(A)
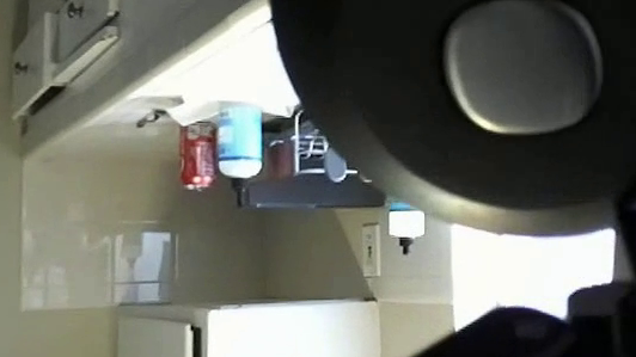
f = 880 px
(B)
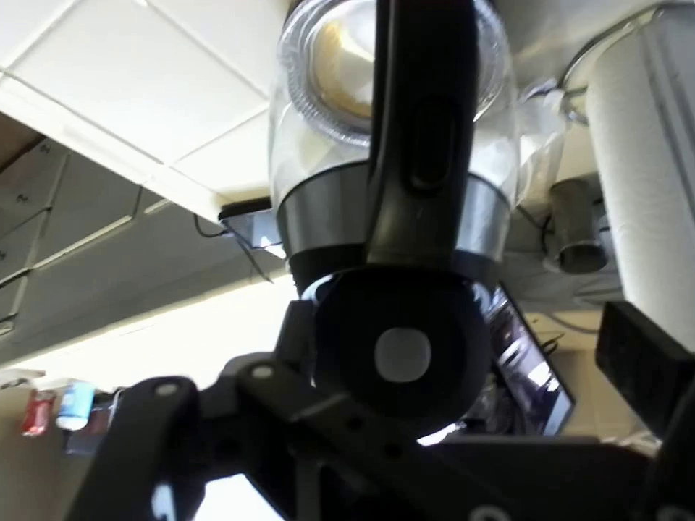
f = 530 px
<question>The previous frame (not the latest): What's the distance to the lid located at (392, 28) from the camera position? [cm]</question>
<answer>14 cm</answer>
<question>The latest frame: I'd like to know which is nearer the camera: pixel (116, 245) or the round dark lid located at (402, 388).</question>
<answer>the round dark lid located at (402, 388)</answer>
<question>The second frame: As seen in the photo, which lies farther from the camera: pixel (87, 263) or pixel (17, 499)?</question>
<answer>pixel (17, 499)</answer>
